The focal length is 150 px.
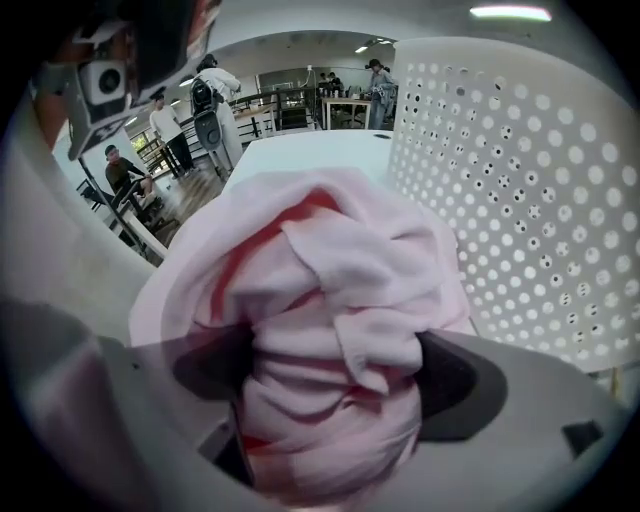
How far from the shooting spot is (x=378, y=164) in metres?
0.368

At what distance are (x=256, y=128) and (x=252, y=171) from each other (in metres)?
3.608

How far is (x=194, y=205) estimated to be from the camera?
1.670 m

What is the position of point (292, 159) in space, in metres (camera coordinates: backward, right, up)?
(-0.393, -0.091, 0.281)

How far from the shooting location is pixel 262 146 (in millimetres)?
472

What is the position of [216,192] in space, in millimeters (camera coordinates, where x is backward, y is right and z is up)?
(-1776, -1510, 890)

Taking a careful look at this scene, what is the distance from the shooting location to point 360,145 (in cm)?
43.7

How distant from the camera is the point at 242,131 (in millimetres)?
2716

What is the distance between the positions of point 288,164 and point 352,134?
1.089 ft

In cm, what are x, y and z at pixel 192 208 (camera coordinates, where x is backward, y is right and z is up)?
(-163.5, -179.6, 64.5)

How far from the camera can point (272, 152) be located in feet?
1.411

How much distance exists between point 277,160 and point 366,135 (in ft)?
1.221

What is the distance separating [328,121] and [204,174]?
2.514 meters

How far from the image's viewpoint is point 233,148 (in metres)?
1.685

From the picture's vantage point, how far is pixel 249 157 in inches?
16.77

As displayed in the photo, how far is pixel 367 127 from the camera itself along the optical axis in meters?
2.471
